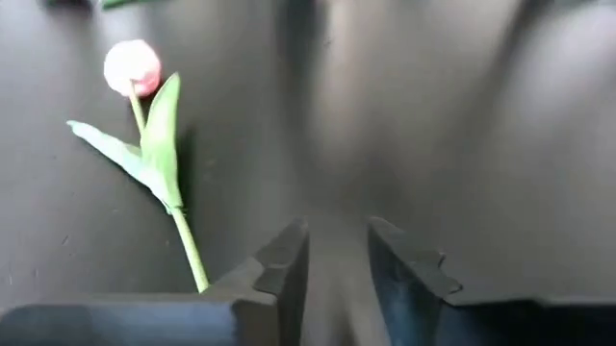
Which of the image's two halves, left or right, should you print if you want the pink tulip @ column 131, row 59 in the print?

Left

If the photo were flipped vertically, which side would the leaf @ column 159, row 155 be on, right or left?

Left

To set a sponge in the opposite half of the image from the green stem @ column 191, row 250, should the robot put it in the right or left half?

Right

